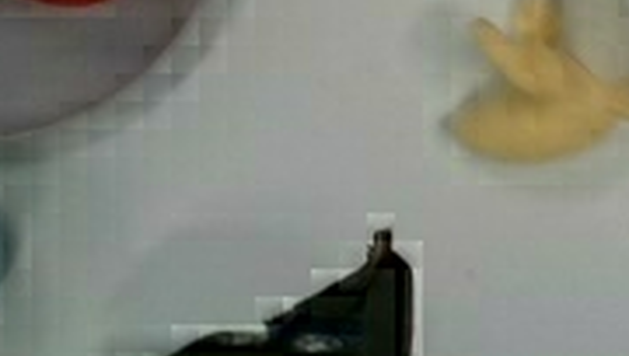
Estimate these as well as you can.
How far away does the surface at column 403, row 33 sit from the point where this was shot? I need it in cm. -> ~51.4 centimetres
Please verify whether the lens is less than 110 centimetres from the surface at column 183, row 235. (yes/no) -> Yes
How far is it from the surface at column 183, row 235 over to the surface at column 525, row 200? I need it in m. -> ~0.163 metres
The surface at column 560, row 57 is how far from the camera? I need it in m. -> ~0.494 metres
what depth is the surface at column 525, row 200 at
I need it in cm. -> ~50.7 centimetres
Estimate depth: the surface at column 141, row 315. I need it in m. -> ~0.528 metres
